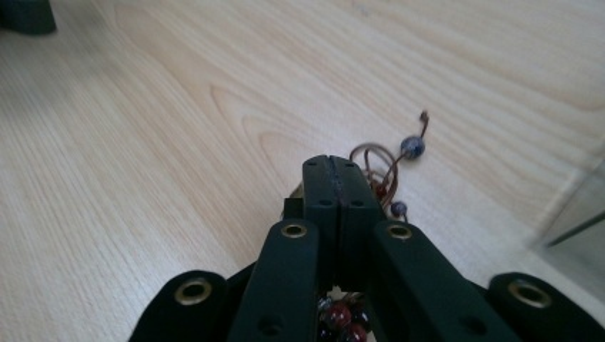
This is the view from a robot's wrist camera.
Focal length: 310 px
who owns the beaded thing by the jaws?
Can't tell who owns it from a photo.
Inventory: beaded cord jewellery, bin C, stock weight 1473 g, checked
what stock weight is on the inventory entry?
1473 g
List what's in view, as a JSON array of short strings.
["black gripper", "beaded item with brown cord", "light wood-grain surface", "dark object at the top left corner", "greyish panel at the right edge"]
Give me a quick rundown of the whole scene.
A black gripper with brass-coloured rings at its joints reaches over a light wood-grain surface. A beaded item with brown cord is partly hidden behind and below its closed jaws. A dark object pokes in at the top left, and there's a greyish panel at the right edge.
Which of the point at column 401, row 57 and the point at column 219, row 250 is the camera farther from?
point at column 401, row 57
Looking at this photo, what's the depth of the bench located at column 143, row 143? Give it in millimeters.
153
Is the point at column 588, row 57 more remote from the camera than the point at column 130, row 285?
Yes.
